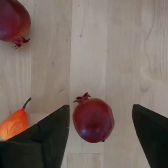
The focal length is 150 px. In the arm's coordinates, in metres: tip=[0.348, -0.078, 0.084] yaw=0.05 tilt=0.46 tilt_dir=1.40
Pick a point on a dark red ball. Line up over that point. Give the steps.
Dark red ball: pixel (93, 119)
Spot straight below the gripper: (90, 106)
Gap right in the image ≈ 0.002 m
Gap up in the image ≈ -0.014 m
Image right, in the arm's axes = (cos(yaw), sin(yaw)) = (cos(0.05), sin(0.05)) = (0.999, 0.050)
Image up, in the arm's axes = (-sin(yaw), cos(yaw)) = (-0.050, 0.999)
Move = gap right × image right + gap up × image up = 0.002 × (0.999, 0.050) + (-0.014) × (-0.050, 0.999) = (0.003, -0.014) m
Target = tip + move = (0.348, -0.078) + (0.003, -0.014) = (0.351, -0.092) m
Distance to move = √(0.003² + (-0.014)²) = 0.014 m
Lined up to begin with (within 0.02 m)? 0.014 < 0.02, so yes
